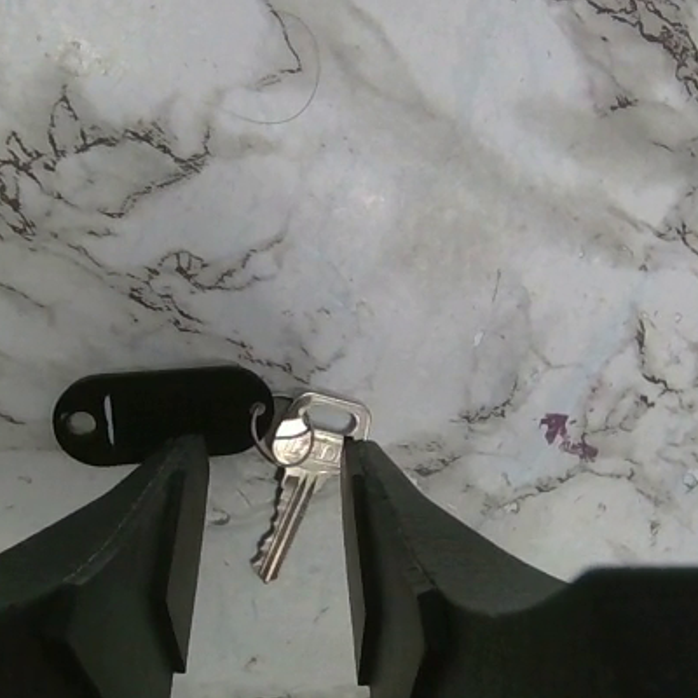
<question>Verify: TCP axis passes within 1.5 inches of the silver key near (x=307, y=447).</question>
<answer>yes</answer>
